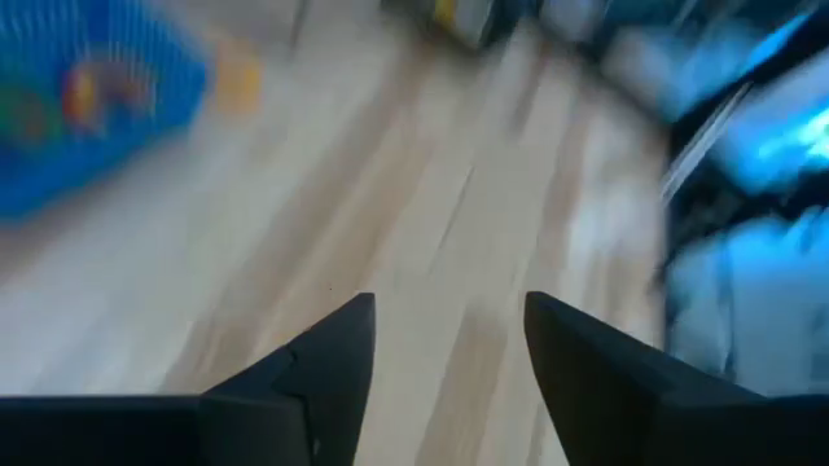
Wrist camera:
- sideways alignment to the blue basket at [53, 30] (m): left: 0.249
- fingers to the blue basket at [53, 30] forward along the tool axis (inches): 8.0
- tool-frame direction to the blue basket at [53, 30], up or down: up
